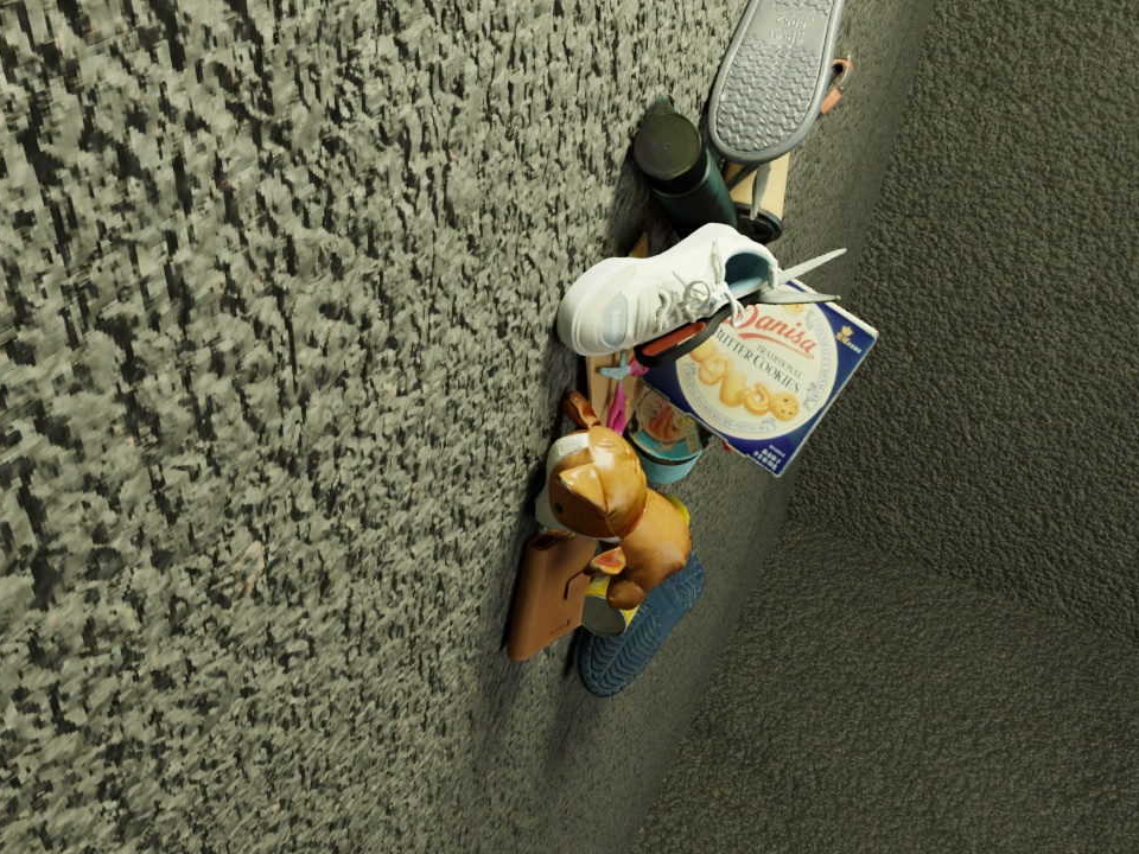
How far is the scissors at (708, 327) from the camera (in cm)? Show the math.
Edges: (644, 369), (832, 294)
Physical size parallel to the image plane ~ 19.7 cm
Size in pixels = sqrt((832 - 644)**2 + (369 - 294)**2) = 202 px
Focal length ~ 1090 px
Depth = focal length * physical size / size in pixels = 1090 * 19.7 / 202 = 106.3 cm
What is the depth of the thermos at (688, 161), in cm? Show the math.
Edges: (661, 98), (734, 227)
Physical size parallel to the image plane ~ 14.1 cm
Size in pixels = sqrt((734 - 661)**2 + (227 - 98)**2) = 148 px
Depth = focal length * physical size / size in pixels = 1090 * 14.1 / 148 = 103.8 cm
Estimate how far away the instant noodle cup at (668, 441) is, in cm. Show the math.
Edges: (635, 393), (707, 445)
Physical size parallel to the image plane ~ 10.2 cm
Size in pixels = sqrt((707 - 635)**2 + (445 - 393)**2) = 89 px
Depth = focal length * physical size / size in pixels = 1090 * 10.2 / 89 = 124.9 cm
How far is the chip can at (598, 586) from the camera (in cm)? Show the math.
Edges: (678, 498), (590, 632)
Physical size parallel to the image plane ~ 20.5 cm
Size in pixels = sqrt((678 - 590)**2 + (632 - 498)**2) = 160 px
Depth = focal length * physical size / size in pixels = 1090 * 20.5 / 160 = 139.7 cm
